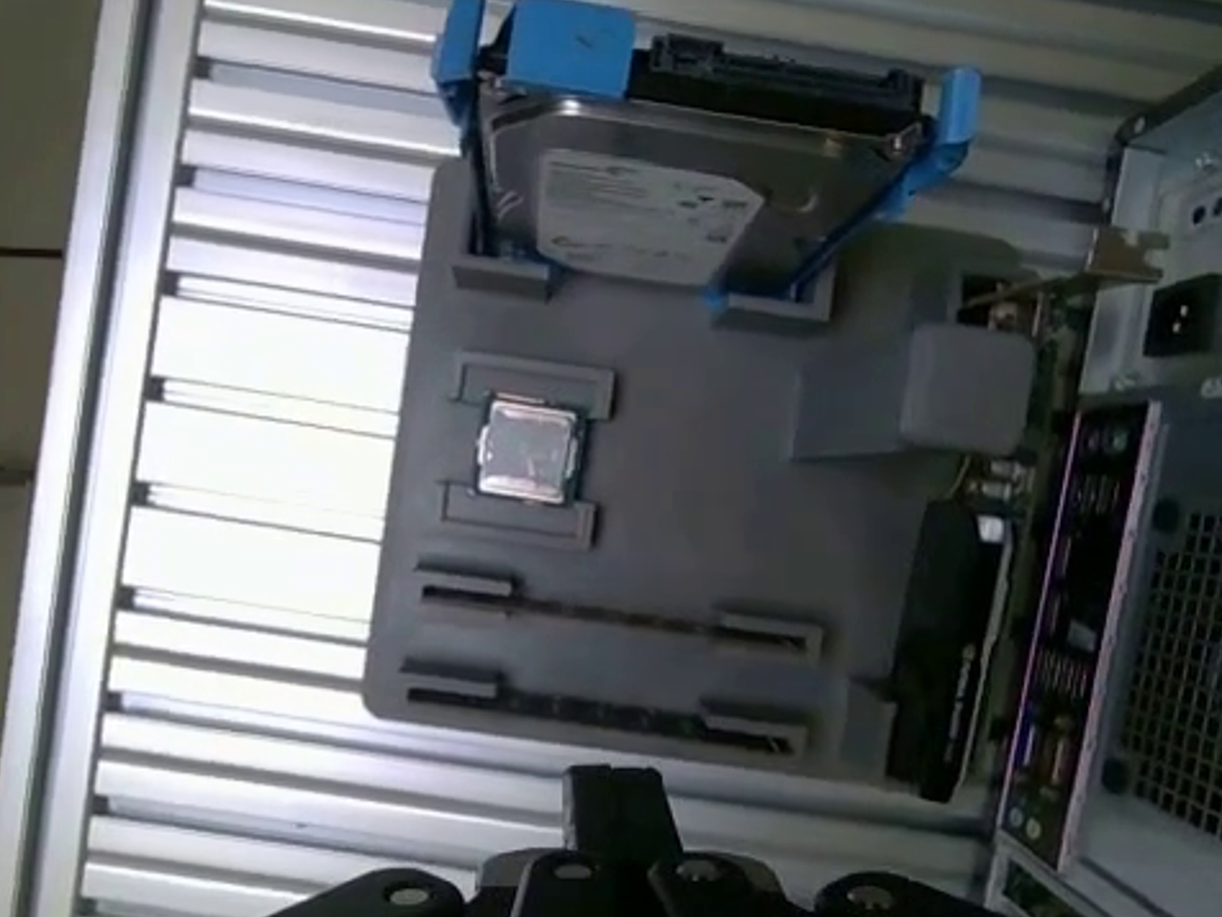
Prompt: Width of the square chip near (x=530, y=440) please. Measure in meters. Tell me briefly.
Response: From the image, the width of the square chip near (x=530, y=440) is estimated at 0.036 m.

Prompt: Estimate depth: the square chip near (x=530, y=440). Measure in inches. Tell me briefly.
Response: The estimated depth of the square chip near (x=530, y=440) from the camera is 14.0 in.

